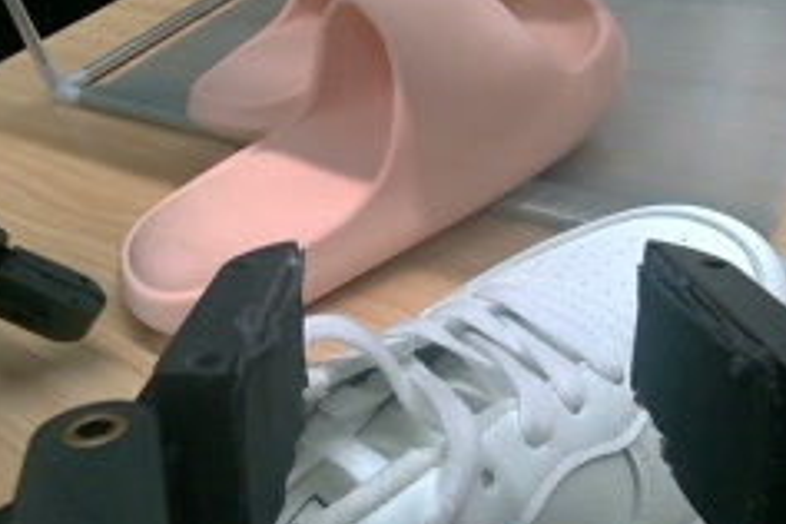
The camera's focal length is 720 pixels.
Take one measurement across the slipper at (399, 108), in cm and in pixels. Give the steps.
True size ≈ 25.0 cm
Endpoints: (125, 257), (597, 1)
Size in the image = √((597 − 125)² + (257 − 1)²) = 537 px
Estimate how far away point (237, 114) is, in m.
0.372
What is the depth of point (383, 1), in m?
0.286
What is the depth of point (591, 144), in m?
0.353
